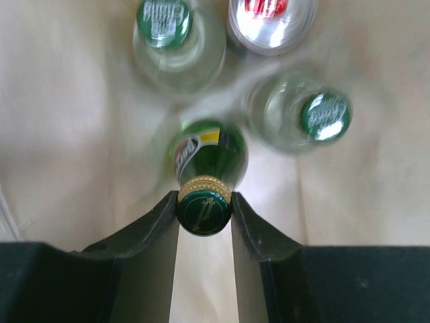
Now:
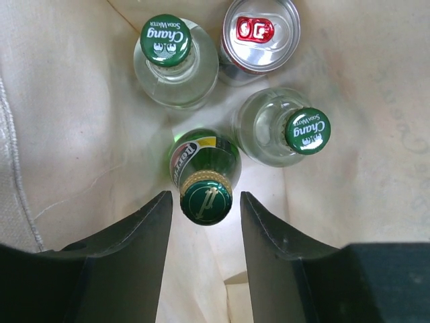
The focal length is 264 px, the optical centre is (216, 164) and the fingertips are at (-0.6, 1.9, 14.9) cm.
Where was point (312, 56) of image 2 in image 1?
[330, 30]
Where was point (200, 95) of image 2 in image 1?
[206, 77]
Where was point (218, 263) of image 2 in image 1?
[229, 251]
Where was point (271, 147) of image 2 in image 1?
[285, 132]
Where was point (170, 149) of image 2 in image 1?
[176, 139]
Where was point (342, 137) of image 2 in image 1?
[364, 119]
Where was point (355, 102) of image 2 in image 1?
[379, 80]
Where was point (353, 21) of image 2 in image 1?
out of view
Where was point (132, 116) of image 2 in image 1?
[133, 103]
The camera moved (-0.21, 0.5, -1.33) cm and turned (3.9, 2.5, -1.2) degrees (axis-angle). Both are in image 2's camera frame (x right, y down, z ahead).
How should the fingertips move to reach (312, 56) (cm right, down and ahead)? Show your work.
Same point in image 1: (330, 30)
Lens distortion: small
Corrected for the turn = (330, 30) rotated by (-3.9, -2.5, 1.2) degrees = (316, 56)
Parallax in x = 316 − 312 = 4 px, too small to triangulate
Depth by eye ≈ 20.3 cm
Right of the camera = (x − centre x) × depth ÷ focal length = (312 − 216) × 20.3 ÷ 264 = 7.4 cm
Down from the camera = (y − centre y) × depth ÷ focal length = (56 − 164) × 20.3 ÷ 264 = -8.3 cm
From the fingertips = (right, down, depth) − fingertips = (7.4, -8.3, 20.3) − (-0.6, 1.9, 14.9) = (8.0, -10.2, 5.4) cm
Between the fingers? no
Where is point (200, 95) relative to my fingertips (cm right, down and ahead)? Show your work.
Same point in image 1: (206, 77)
Lens distortion: small
Corrected for the turn = (206, 77) rotated by (-3.9, -2.5, 1.2) degrees = (196, 96)
Parallax in x = 196 − 200 = -4 px, too small to triangulate
Depth by eye ≈ 19.7 cm
Right of the camera = (x − centre x) × depth ÷ focal length = (200 − 216) × 19.7 ÷ 264 = -1.2 cm
Down from the camera = (y − centre y) × depth ÷ focal length = (95 − 164) × 19.7 ÷ 264 = -5.1 cm
From the fingertips = (right, down, depth) − fingertips = (-1.2, -5.1, 19.7) − (-0.6, 1.9, 14.9) = (-0.6, -7.0, 4.8) cm
Between the fingers? no
